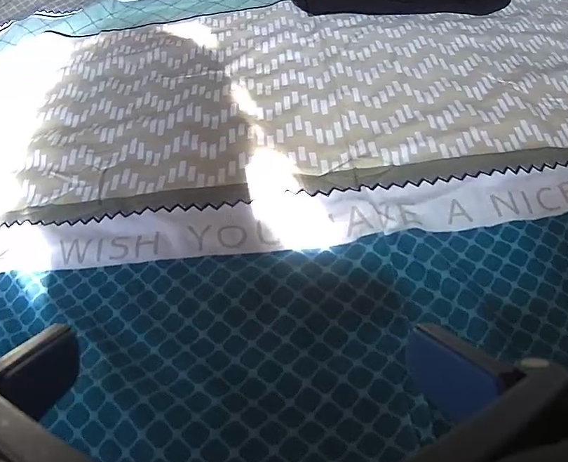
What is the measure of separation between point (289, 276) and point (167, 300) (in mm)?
66

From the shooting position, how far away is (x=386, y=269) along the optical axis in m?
0.273

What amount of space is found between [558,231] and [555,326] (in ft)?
0.224

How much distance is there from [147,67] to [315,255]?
269 millimetres

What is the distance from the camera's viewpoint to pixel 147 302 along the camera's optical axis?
0.893ft

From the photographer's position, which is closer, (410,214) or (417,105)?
(410,214)

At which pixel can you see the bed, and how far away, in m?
[237,393], 0.227 m

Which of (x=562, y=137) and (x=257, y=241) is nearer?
(x=257, y=241)

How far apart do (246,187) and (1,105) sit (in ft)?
0.916

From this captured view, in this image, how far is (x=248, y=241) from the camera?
29.4cm

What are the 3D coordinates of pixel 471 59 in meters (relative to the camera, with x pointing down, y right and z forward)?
(-0.144, 0.162, 0.409)

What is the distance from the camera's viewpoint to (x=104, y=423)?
21.8cm

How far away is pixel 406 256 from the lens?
0.908ft

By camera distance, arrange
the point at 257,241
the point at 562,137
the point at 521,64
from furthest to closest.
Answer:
the point at 521,64 > the point at 562,137 > the point at 257,241

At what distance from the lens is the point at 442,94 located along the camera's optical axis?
37.8 cm

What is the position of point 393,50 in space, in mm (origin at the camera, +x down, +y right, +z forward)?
(-154, 96, 426)

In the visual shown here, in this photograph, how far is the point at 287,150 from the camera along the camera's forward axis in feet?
1.141

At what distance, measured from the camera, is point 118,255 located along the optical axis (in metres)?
0.296
